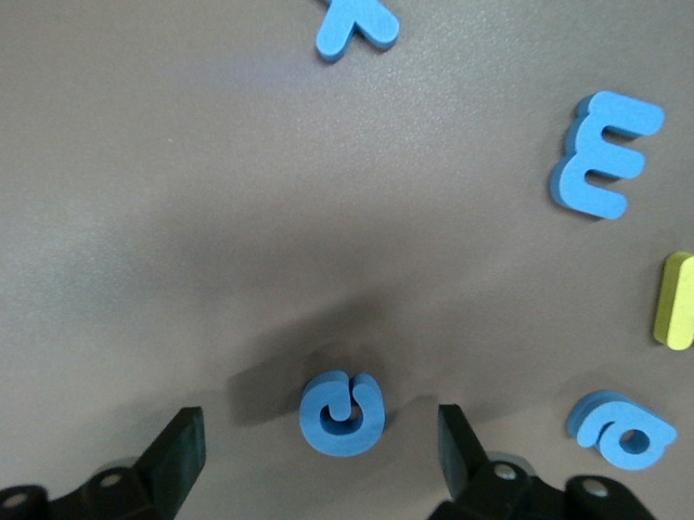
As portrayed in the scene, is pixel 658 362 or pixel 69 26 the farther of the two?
pixel 658 362

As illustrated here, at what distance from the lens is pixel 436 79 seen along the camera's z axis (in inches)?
5.21

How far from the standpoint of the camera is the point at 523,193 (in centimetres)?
14.0

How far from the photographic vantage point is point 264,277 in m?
0.15

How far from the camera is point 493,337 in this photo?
15.0cm

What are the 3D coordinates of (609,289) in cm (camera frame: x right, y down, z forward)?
(9.2, 1.0, 14.6)

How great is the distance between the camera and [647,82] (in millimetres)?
132

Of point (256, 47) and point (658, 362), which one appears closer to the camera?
point (256, 47)

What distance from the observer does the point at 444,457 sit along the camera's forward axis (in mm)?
142

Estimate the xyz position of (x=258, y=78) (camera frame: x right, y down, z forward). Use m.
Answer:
(-0.029, -0.058, 0.133)

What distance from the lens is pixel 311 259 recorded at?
0.475 ft

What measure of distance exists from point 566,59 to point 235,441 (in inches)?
6.91

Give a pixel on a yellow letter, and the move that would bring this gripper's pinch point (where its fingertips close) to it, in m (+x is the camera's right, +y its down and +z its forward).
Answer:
(678, 300), offset (0.122, -0.047, -0.024)

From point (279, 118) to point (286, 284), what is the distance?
0.06 m

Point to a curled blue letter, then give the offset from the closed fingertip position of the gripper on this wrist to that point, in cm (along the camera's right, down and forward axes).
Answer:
(344, 412), offset (0.9, -0.6, -1.4)

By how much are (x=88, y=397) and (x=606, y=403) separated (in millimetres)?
190

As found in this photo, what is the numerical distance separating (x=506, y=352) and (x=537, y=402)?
0.078 ft

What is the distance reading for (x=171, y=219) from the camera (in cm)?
14.2
